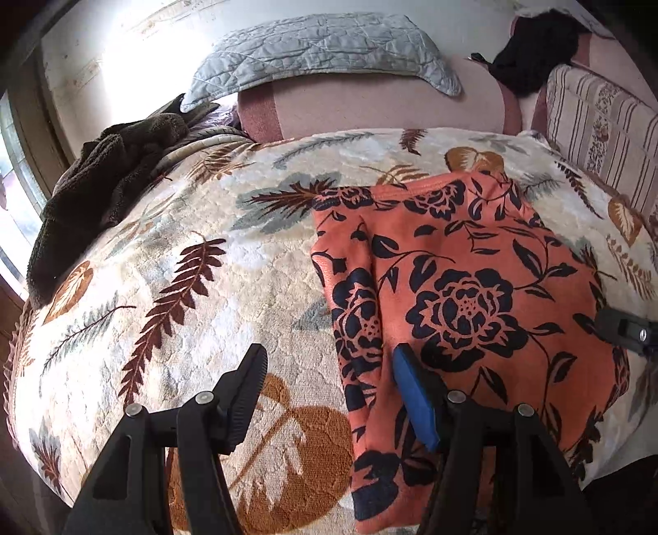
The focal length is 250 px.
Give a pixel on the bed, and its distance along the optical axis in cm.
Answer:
[197, 288], 23.0 cm

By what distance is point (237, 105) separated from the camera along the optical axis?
1.647 feet

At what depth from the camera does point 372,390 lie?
11.4 cm

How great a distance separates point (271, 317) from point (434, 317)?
0.416 feet

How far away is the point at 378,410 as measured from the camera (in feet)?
0.325

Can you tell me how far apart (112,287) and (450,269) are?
36.6 centimetres

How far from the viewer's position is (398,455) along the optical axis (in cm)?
7.9

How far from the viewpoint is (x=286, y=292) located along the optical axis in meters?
0.218

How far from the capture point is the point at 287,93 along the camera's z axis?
455 millimetres

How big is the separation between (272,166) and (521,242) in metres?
0.382

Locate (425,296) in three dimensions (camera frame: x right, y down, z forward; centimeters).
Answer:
(5.6, 0.8, 13.6)

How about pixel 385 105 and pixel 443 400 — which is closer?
pixel 443 400

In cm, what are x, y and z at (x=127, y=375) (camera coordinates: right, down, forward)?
(-18.4, 8.5, 16.6)

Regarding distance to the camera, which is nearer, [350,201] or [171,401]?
[171,401]

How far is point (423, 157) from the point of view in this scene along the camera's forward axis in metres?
0.366

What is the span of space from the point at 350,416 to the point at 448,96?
0.692 meters

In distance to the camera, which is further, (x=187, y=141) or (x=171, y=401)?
(x=187, y=141)

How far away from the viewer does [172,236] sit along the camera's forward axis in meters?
0.286
